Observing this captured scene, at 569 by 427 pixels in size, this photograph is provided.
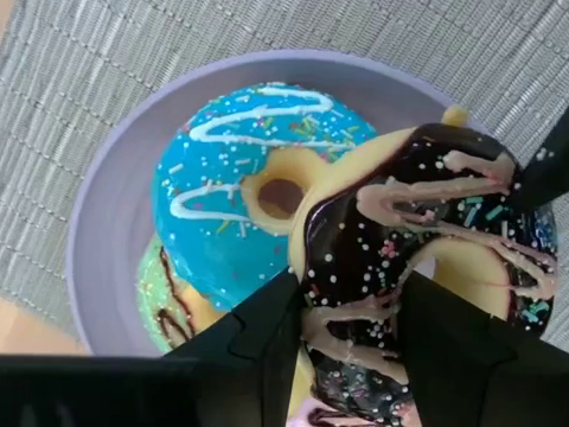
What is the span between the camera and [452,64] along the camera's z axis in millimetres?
147

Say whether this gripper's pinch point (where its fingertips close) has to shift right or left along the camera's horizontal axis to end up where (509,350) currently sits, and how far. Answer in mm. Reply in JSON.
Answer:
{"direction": "right", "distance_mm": 20}

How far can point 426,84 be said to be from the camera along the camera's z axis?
0.484 feet

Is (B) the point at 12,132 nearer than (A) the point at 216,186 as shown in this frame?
No

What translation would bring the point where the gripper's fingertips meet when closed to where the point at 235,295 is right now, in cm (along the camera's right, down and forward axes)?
(-2.9, 0.4, 0.2)

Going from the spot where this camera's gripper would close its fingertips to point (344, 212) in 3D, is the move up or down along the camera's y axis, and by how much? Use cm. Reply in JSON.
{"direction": "up", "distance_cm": 2.0}

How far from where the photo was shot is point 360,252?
0.083m

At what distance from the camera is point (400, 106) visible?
151 mm

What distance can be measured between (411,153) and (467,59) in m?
0.088

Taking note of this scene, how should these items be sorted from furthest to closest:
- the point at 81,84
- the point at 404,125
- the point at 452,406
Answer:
the point at 81,84
the point at 404,125
the point at 452,406

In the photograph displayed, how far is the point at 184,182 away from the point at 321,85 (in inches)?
2.82

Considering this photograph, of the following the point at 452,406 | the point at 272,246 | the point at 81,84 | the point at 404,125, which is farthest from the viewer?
the point at 81,84

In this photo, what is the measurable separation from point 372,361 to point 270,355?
0.030 meters

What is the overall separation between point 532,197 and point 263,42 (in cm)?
11.8

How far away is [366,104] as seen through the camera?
0.153 m

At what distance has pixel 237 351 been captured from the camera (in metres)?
0.061

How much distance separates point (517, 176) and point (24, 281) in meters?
0.224

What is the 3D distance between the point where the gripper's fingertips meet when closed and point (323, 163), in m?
0.037

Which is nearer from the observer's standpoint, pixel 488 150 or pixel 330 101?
pixel 488 150

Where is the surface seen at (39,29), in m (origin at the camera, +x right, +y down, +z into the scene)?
(-0.106, -0.080, 0.170)

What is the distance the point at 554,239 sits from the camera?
97mm

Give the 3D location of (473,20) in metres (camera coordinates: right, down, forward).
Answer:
(0.073, -0.074, 0.144)

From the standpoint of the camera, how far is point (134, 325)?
198 mm

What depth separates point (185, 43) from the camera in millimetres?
163

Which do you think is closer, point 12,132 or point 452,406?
point 452,406

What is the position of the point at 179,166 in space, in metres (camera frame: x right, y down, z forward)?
(-0.031, -0.014, 0.115)

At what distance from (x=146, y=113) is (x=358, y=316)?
0.126 metres
